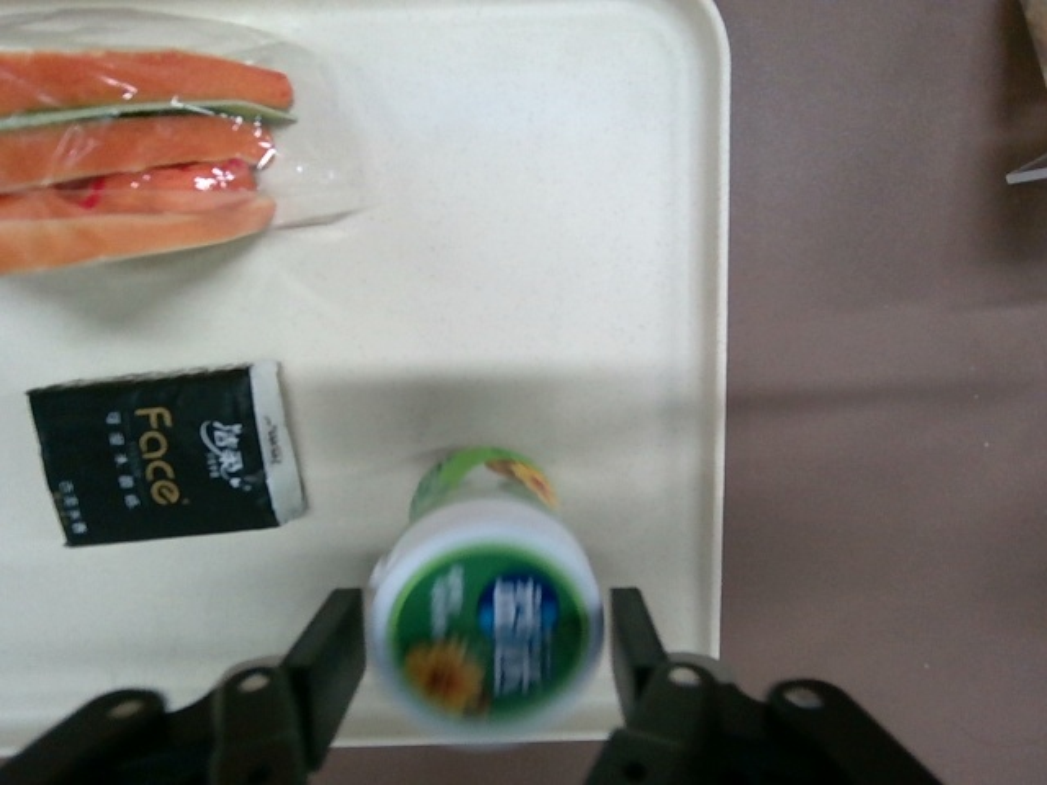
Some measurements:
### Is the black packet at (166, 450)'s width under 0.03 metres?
No.

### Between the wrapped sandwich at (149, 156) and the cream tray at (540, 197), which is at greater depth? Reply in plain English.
Farther: the cream tray

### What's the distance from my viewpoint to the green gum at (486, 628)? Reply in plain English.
Somewhere near 0.138 metres.

